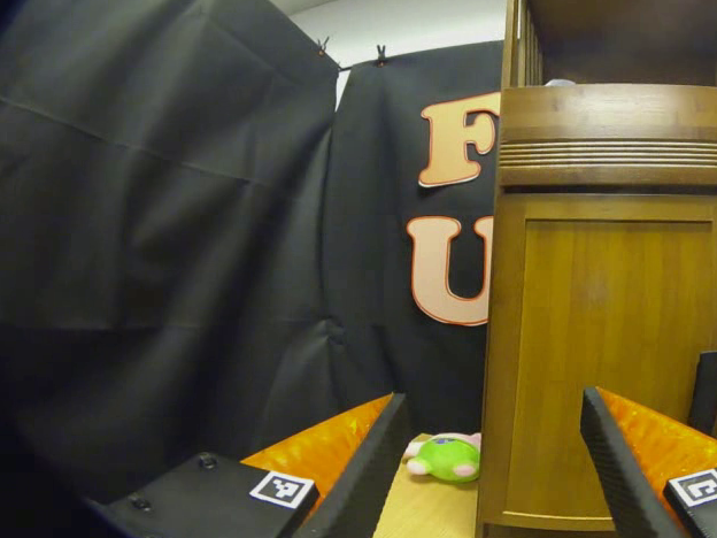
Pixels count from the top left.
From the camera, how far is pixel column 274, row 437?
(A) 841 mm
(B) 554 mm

(A) 841 mm

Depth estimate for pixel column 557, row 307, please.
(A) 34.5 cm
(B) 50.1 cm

(A) 34.5 cm

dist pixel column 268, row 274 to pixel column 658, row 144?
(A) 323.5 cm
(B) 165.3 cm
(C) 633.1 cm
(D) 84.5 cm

(D) 84.5 cm

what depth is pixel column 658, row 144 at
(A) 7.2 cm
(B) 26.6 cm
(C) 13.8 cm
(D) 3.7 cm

(B) 26.6 cm

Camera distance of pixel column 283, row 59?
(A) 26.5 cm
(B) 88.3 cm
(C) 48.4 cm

(B) 88.3 cm

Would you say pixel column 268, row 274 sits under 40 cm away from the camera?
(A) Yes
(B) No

(B) No

